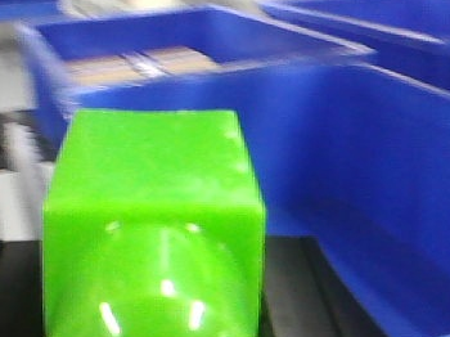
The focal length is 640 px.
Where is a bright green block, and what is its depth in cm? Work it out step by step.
Pixel: (152, 256)
Opposite edges: (42, 271), (262, 273)
Apparent size = sqrt((262 - 42)^2 + (273 - 271)^2) = 220 px
True size ≈ 3.2 cm
Distance from the camera = focal length * true size / apparent size = 640 * 3.2 / 220 = 9.3 cm
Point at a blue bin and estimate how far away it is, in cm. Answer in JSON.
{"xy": [412, 166], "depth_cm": 58.6}
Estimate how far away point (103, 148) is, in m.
0.106
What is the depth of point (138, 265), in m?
0.084
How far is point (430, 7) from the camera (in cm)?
111.0
